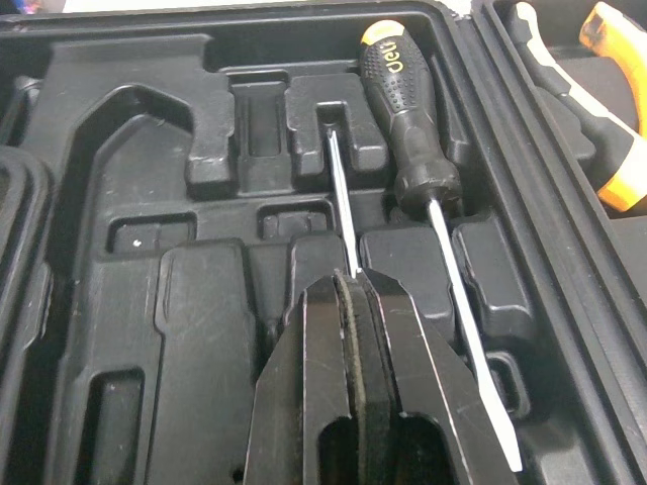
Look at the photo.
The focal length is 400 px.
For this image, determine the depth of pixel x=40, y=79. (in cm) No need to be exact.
16 centimeters or so.
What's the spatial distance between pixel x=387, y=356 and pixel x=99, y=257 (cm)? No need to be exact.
Roughly 10 centimeters in a straight line.
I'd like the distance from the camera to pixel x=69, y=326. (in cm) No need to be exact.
The camera is 11 centimeters from pixel x=69, y=326.
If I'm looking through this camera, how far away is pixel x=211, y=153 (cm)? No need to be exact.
13 centimeters from the camera.
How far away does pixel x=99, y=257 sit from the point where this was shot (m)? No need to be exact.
I'd estimate 0.12 meters.
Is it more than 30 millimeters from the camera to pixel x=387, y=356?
yes
